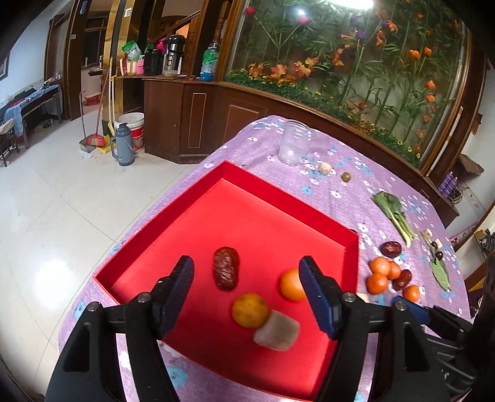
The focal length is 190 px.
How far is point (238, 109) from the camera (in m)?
1.26
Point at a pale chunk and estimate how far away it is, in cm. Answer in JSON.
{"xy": [276, 331], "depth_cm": 13.4}
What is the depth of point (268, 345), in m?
0.13
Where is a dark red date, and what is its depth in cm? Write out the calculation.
Pixel: (225, 272)
Edge pixels: (226, 246), (226, 291)
Size in the image = 291 − 246 = 45 px
Real size ≈ 4.4 cm
Distance from the camera = focal length × real size / size in the image = 190 × 4.4 / 45 = 18.6 cm
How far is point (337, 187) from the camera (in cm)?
39.4
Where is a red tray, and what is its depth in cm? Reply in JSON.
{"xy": [309, 216], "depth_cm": 26.7}
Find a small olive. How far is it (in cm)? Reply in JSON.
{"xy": [346, 177], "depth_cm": 42.2}
